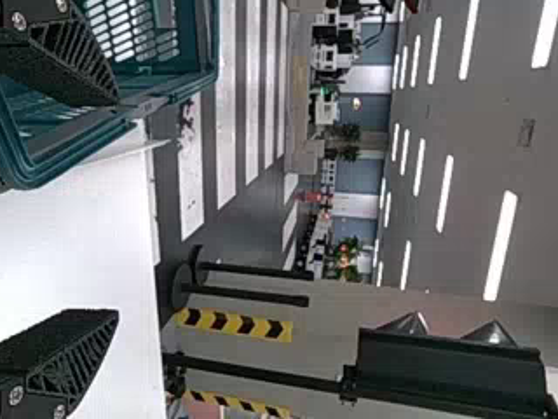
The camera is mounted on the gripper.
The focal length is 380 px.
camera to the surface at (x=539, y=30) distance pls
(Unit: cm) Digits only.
354.2
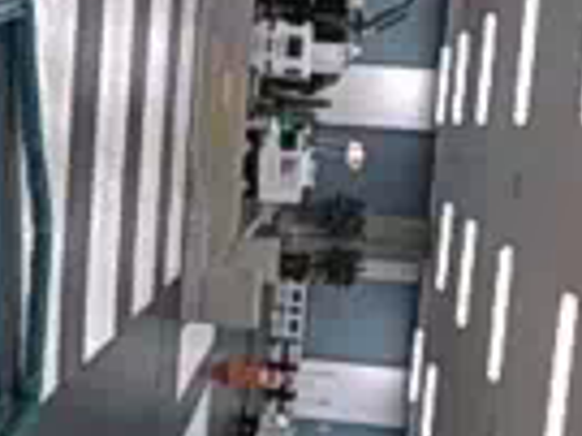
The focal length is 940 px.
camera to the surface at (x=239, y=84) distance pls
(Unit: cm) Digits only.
781.1
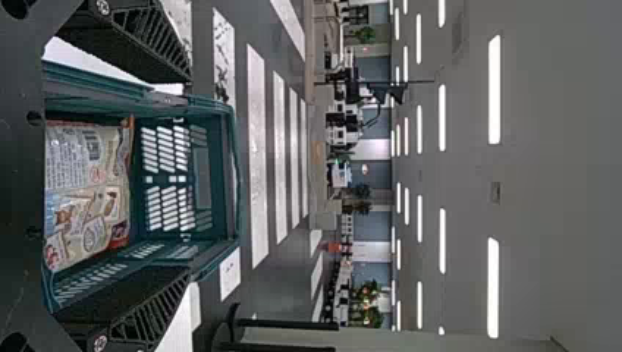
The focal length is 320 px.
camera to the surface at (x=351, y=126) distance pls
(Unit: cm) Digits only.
987.1
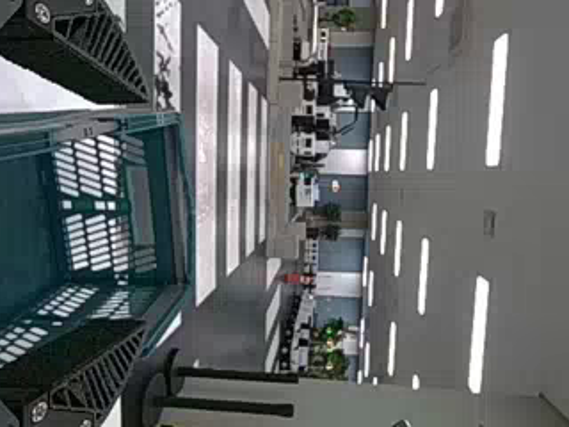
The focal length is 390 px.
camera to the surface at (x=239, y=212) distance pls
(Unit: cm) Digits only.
458.7
